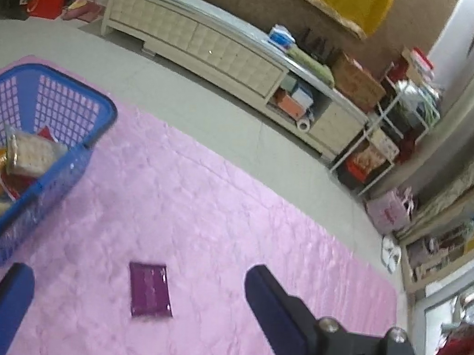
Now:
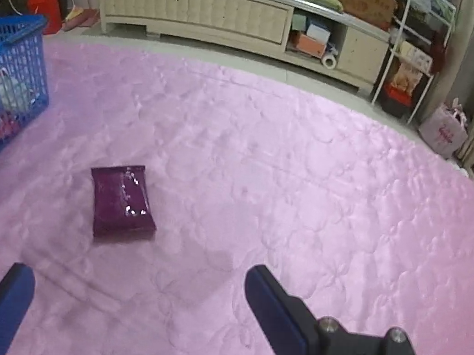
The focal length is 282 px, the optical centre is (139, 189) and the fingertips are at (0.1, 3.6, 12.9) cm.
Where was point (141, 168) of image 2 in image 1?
[165, 267]
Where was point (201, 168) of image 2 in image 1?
[202, 270]
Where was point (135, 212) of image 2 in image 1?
[160, 301]
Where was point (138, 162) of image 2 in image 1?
[161, 259]
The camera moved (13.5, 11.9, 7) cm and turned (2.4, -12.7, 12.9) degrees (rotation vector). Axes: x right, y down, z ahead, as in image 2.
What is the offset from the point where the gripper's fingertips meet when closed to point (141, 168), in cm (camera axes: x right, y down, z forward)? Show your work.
In image 1: (165, 267)
Lens distortion: small
With the camera's turn undone = (165, 267) rotated by (-2.4, 12.7, -12.9) degrees = (250, 269)
Disparity in x = 250 - 141 = 109 px
Pixels from centre = 250 - 139 = 111 px
Depth = (focal length * move right - pixels from centre * move ahead) / disparity = (282 * 13.5 - 111 * 7) / 109 = (3807 - 777) / 109 = 3030 / 109 = 27.8 cm
Right of the camera = (x - centre x) * depth / focal length = (141 - 139) * 27.8 / 282 = 0.2 cm
Down from the camera = (y - centre y) * depth / focal length = (168 - 189) * 27.8 / 282 = -2.1 cm
Offset = (right, down, depth) - fingertips = (0.2, -2.1, 27.8) - (0.1, 3.6, 12.9) = (0.1, -5.7, 14.9) cm
Between the fingers? no
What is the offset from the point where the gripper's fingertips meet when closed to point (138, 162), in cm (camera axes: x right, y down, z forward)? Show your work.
In image 1: (161, 259)
Lens distortion: small
With the camera's turn undone = (161, 259) rotated by (-2.4, 12.7, -12.9) degrees = (244, 261)
Disparity in x = 244 - 138 = 106 px
Pixels from centre = 244 - 139 = 105 px
Depth = (focal length * move right - pixels from centre * move ahead) / disparity = (282 * 13.5 - 105 * 7) / 106 = (3807 - 735) / 106 = 3072 / 106 = 29.0 cm
Right of the camera = (x - centre x) * depth / focal length = (138 - 139) * 29.0 / 282 = -0.1 cm
Down from the camera = (y - centre y) * depth / focal length = (162 - 189) * 29.0 / 282 = -2.8 cm
Offset = (right, down, depth) - fingertips = (-0.1, -2.8, 29.0) - (0.1, 3.6, 12.9) = (-0.2, -6.4, 16.1) cm
Between the fingers? no
